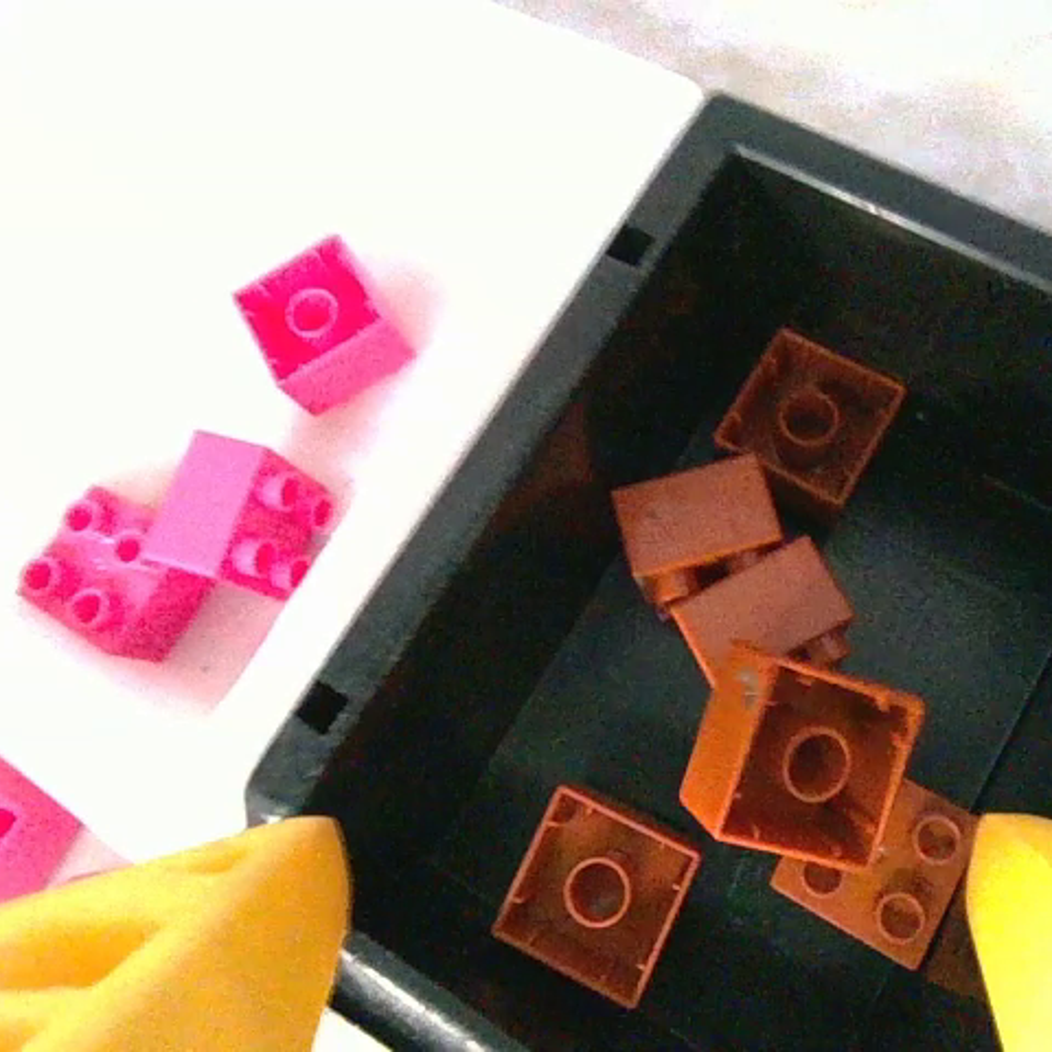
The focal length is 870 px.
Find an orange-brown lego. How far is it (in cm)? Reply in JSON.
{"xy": [592, 904], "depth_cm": 17.1}
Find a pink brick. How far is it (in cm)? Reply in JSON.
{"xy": [95, 581], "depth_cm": 20.4}
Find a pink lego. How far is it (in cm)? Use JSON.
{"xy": [325, 334], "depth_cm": 21.1}
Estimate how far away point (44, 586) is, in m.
0.20
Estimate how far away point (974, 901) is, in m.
0.09
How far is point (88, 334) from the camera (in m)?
0.25
